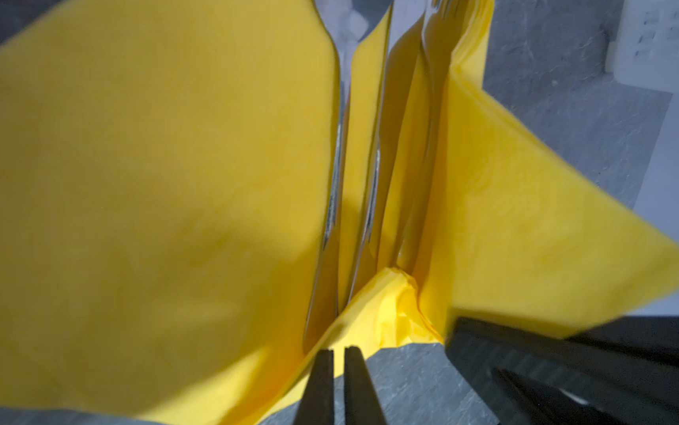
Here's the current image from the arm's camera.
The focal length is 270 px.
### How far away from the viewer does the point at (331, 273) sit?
approximately 111 millimetres

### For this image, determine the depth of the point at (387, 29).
approximately 96 millimetres

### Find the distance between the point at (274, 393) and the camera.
approximately 110 millimetres

